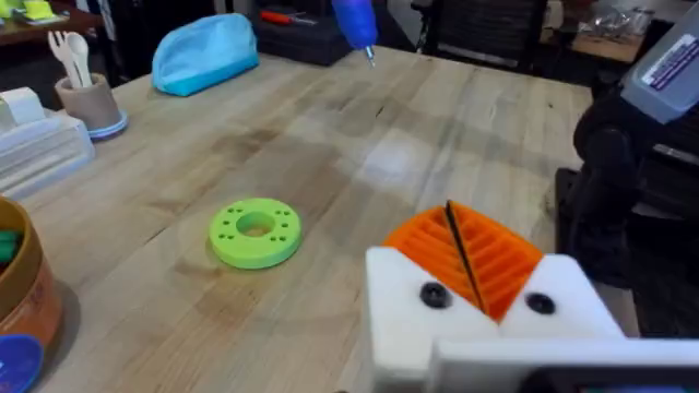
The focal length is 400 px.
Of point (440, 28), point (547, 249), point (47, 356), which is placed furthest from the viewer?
point (440, 28)

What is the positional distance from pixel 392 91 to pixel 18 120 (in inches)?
21.69

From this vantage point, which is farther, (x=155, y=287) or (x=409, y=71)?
(x=409, y=71)

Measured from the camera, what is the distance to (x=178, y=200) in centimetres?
44.5

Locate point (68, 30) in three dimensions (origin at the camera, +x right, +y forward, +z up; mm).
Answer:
(-878, 1254, 538)

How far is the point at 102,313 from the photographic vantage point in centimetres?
32.4

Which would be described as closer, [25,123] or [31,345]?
[31,345]

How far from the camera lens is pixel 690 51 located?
0.31m

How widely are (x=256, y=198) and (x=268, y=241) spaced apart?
0.227ft

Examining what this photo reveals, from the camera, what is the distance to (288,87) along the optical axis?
71.5 cm

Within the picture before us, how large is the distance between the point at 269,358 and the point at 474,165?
381mm

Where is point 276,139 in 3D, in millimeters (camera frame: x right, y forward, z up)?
(-99, 567, 87)

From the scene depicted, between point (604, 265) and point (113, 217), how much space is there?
504 millimetres

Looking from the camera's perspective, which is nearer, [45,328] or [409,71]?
[45,328]

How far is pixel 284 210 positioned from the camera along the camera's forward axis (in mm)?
413

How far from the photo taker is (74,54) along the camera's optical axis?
51.3 centimetres

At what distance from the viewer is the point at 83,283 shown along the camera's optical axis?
1.139 ft

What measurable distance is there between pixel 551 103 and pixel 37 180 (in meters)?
0.81

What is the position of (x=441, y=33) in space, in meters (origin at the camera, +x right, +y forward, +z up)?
(0.428, 1.785, 0.750)

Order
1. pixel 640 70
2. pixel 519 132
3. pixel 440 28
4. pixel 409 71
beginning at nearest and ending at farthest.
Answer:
pixel 640 70 < pixel 519 132 < pixel 409 71 < pixel 440 28

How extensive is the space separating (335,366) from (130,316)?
0.17m

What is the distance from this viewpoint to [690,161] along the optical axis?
119.8 cm

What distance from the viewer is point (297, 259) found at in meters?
0.39
